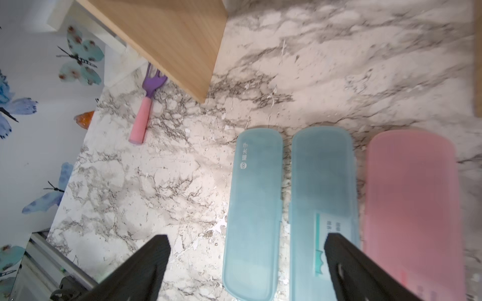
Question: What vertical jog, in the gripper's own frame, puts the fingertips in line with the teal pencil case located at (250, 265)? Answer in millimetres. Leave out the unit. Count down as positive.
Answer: 154

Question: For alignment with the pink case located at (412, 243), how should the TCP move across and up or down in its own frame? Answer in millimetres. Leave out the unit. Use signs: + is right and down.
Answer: 172, 68

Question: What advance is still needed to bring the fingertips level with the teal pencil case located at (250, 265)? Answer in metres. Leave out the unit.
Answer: 0.08

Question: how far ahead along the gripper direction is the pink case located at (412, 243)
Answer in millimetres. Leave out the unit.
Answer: 51

